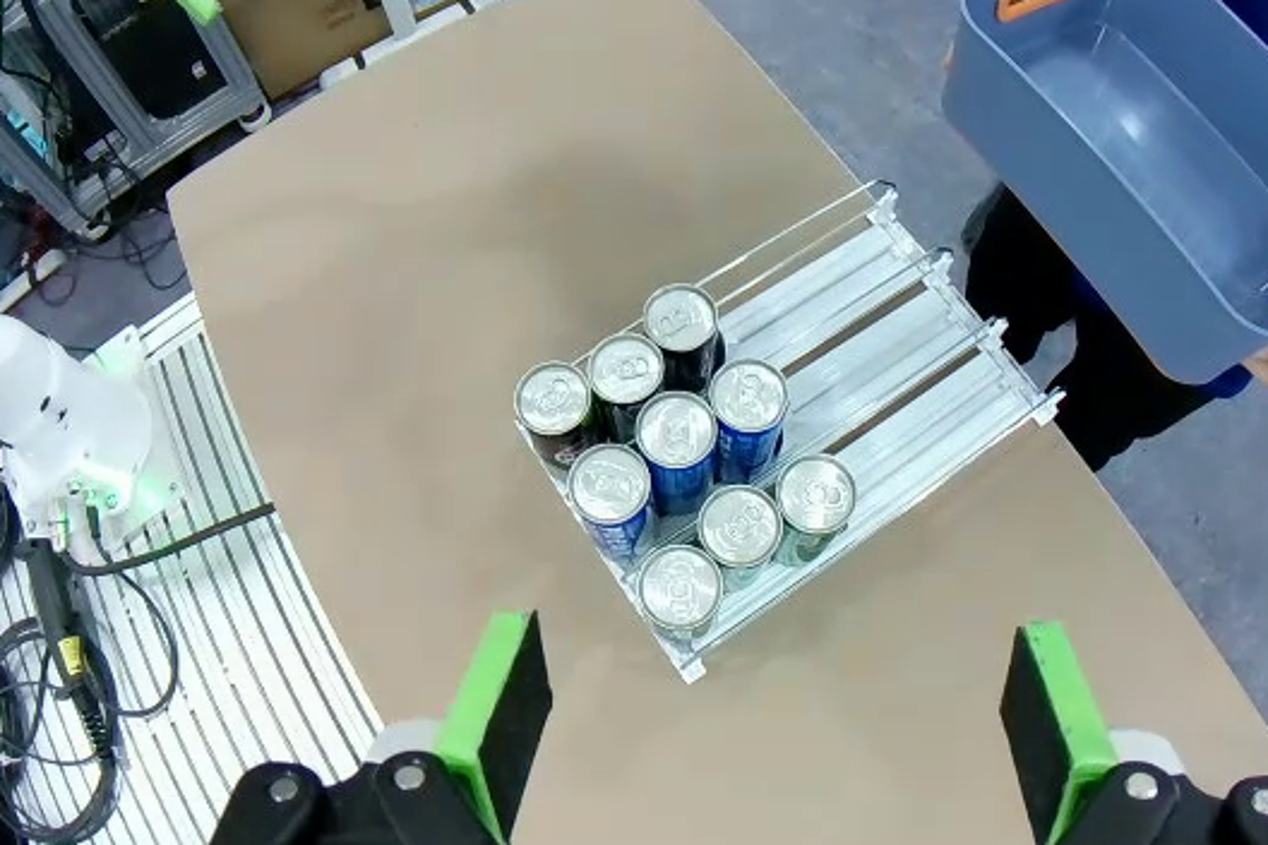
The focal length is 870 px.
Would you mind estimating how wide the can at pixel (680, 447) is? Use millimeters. Somewhere near 45 millimeters.
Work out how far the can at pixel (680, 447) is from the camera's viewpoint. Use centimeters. Depth: 54.0 centimeters.
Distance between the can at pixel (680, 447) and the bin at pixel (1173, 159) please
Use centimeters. They're about 39.7 centimeters apart.
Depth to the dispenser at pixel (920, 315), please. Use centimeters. 73.7 centimeters from the camera.
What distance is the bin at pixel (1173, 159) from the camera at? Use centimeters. Around 55.0 centimeters.
